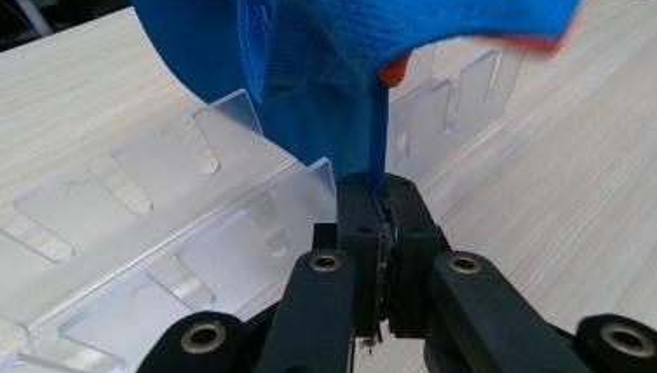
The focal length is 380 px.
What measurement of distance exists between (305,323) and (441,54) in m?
0.307

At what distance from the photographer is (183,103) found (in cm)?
29.0

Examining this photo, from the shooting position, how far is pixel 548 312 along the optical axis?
0.172 metres

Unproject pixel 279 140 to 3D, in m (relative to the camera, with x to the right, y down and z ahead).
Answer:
(-0.026, -0.025, 0.202)

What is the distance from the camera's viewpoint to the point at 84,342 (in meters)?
0.125

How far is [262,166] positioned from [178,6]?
3.59 inches

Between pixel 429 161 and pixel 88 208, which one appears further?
pixel 429 161

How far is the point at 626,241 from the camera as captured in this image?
0.630 ft

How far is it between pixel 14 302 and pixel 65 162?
0.376ft

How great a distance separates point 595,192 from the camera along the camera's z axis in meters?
0.213

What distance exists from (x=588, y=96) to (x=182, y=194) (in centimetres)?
28.5

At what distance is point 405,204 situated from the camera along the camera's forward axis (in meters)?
0.093

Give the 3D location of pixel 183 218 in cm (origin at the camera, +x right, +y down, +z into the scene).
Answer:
(-7.8, 1.8, 20.7)

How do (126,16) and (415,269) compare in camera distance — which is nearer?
(415,269)

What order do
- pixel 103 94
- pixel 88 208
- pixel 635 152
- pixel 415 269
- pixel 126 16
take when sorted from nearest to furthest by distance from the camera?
pixel 415 269 < pixel 88 208 < pixel 635 152 < pixel 103 94 < pixel 126 16

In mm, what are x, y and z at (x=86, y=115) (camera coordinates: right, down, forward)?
(-182, -53, 288)

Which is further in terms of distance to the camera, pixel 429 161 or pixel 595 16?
pixel 595 16

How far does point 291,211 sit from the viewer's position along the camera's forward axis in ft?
0.518

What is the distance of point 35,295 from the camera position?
17.7 cm

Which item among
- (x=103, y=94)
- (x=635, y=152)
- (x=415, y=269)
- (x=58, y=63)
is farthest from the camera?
(x=58, y=63)

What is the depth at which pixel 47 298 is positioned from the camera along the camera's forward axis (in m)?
0.182

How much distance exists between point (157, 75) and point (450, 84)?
24.5cm

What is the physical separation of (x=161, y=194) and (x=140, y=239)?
0.028 metres
